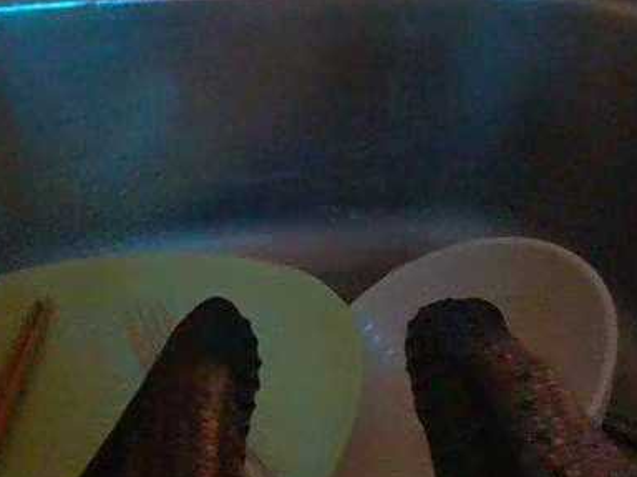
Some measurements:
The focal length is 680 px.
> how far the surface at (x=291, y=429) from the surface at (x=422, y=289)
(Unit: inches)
Estimated: 3.9 in.
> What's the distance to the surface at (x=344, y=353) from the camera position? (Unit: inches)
I'd estimate 12.8 in.
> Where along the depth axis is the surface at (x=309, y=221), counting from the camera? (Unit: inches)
Maybe 16.8 in.
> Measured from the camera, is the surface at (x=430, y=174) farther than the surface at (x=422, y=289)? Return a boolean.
true
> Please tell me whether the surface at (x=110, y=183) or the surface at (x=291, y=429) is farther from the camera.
The surface at (x=110, y=183) is further.
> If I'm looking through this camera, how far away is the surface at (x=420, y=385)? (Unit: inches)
The camera is 3.6 in from the surface at (x=420, y=385).
